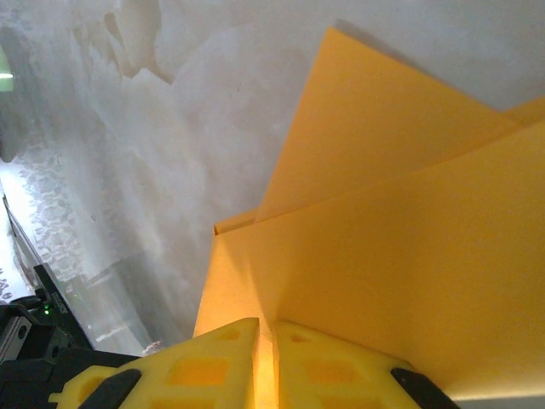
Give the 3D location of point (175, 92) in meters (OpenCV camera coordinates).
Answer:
(-0.028, -0.034, 0.098)

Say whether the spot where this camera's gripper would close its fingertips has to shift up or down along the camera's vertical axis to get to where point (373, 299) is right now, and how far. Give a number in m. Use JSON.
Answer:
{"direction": "up", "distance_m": 0.017}

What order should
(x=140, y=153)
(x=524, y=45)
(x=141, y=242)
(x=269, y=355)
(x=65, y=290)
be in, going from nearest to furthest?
1. (x=524, y=45)
2. (x=269, y=355)
3. (x=140, y=153)
4. (x=141, y=242)
5. (x=65, y=290)

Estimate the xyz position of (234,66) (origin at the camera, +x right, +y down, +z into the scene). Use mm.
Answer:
(-9, -33, 77)

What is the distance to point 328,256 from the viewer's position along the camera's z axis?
71mm

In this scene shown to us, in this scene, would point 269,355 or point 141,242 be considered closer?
point 269,355

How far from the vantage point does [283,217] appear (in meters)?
0.08

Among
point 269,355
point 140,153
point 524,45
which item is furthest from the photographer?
point 140,153

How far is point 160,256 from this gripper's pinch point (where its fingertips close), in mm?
70

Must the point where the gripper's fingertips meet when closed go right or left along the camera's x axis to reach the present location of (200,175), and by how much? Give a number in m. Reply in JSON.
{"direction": "left", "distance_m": 0.022}

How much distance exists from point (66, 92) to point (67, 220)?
12.2cm

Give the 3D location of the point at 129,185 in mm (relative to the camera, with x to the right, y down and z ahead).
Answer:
(-62, -10, 145)

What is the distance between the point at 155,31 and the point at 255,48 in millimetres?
44

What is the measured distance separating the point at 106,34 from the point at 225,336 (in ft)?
0.37

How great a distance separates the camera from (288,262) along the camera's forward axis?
0.262 feet

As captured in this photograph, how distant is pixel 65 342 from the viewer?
0.18 meters

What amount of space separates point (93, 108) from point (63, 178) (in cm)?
10.4

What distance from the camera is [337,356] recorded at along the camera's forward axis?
70 millimetres

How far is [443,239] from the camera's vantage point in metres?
0.05

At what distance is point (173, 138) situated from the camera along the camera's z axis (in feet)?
0.35

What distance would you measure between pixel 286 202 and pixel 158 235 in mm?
79

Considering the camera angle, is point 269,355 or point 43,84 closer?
point 269,355

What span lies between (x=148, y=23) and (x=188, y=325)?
11.3cm

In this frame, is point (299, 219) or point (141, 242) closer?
point (299, 219)

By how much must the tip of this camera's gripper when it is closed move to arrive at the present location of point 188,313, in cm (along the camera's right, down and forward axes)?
(-3.5, 0.8, 4.4)

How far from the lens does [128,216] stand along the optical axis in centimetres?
15.7

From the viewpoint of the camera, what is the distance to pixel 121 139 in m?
0.14
